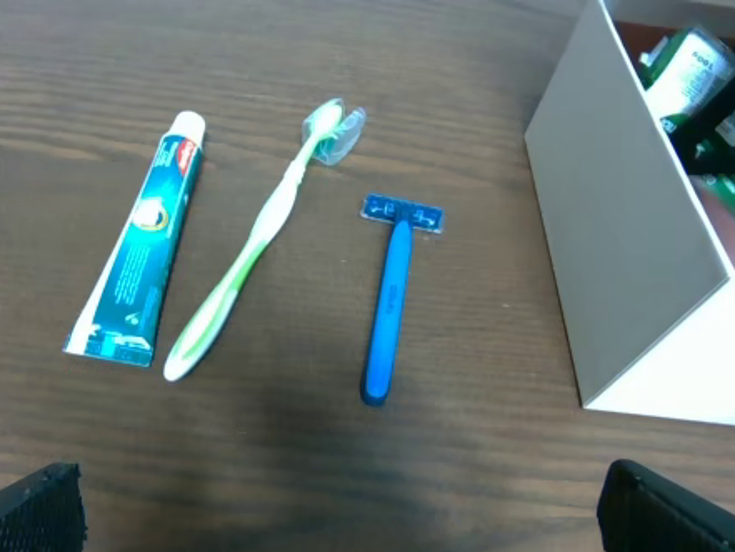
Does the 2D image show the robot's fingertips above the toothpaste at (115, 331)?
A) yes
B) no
B

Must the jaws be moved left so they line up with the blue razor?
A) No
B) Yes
A

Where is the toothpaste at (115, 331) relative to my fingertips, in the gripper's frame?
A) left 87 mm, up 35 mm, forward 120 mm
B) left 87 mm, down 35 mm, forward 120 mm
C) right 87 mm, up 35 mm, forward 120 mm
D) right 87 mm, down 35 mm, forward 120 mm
B

